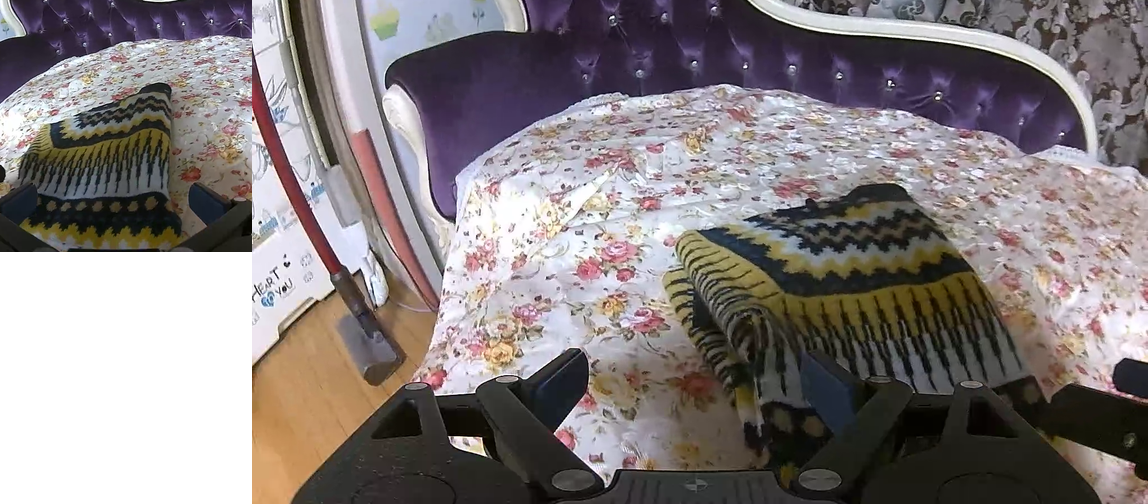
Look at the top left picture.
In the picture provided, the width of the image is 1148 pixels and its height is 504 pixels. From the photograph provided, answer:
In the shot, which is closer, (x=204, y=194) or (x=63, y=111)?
(x=204, y=194)

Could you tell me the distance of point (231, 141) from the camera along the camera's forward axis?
276mm

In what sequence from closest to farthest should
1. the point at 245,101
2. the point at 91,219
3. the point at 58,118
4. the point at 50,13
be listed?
the point at 91,219 → the point at 245,101 → the point at 58,118 → the point at 50,13

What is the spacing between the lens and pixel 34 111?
1.612 ft

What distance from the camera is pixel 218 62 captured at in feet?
1.624

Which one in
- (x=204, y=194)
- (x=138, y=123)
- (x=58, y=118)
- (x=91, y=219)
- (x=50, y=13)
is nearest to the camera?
(x=204, y=194)

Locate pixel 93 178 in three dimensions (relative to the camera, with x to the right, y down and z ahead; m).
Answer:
(-0.034, 0.054, 0.237)

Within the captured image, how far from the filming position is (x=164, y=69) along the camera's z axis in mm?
524

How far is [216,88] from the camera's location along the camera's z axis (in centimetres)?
40.2

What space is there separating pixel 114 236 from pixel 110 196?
0.138 feet

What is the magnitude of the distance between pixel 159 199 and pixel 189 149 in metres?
0.119

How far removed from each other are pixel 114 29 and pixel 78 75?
0.288 meters

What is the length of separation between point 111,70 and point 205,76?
25.7cm

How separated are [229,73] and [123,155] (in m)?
0.323

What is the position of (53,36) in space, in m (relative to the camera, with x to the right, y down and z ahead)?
(-0.279, -0.350, 0.831)

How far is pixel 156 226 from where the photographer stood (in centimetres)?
17.1

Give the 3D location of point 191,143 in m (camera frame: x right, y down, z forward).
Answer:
(0.085, 0.022, 0.297)

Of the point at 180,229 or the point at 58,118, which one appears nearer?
the point at 180,229

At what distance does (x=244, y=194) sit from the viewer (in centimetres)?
21.3

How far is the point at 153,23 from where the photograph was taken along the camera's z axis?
76.0 cm

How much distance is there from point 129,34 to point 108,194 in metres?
0.716

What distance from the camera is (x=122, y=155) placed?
9.57 inches

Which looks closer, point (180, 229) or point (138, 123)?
point (180, 229)
